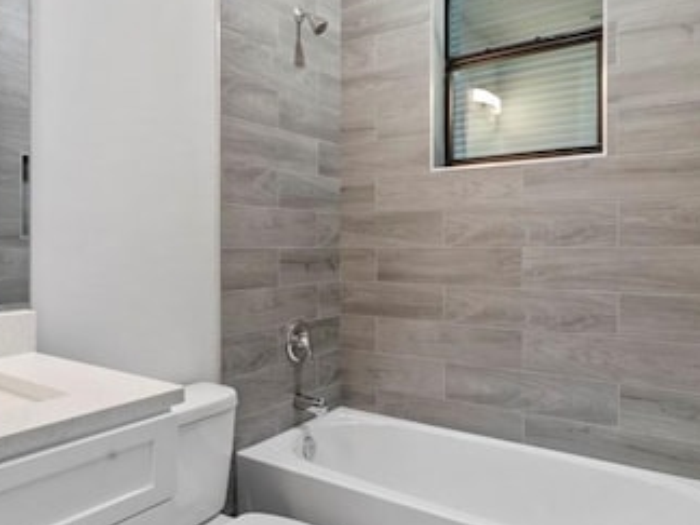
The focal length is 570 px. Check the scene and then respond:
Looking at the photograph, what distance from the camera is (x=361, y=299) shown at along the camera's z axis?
264 cm

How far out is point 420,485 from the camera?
2.36 metres

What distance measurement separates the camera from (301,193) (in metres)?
2.42

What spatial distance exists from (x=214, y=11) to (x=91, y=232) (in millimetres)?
927

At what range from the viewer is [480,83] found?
2541mm

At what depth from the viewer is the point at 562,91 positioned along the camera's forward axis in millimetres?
2385

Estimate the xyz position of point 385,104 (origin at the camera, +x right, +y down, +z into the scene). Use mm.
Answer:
(139, -698, 2554)

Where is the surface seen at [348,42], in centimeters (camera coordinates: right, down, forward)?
(-2, -102, 264)

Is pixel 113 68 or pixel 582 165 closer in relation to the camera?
pixel 113 68

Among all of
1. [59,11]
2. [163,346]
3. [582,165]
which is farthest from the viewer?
[582,165]

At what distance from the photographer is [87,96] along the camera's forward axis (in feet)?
5.22

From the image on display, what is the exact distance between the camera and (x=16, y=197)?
146 centimetres

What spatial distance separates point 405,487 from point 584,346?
891 millimetres

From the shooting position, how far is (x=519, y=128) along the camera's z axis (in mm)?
2468

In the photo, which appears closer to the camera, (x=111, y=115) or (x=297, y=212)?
(x=111, y=115)

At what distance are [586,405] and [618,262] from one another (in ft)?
1.73

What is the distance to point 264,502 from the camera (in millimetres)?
2007

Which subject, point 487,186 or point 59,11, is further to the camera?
point 487,186

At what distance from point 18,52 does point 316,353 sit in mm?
1624

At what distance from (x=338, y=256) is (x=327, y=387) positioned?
0.60 meters

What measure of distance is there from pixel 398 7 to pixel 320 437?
1.87 m

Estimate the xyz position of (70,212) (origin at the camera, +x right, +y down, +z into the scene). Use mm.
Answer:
(-820, -145, 1569)

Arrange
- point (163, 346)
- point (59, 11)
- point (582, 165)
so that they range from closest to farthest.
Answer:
point (59, 11) → point (163, 346) → point (582, 165)
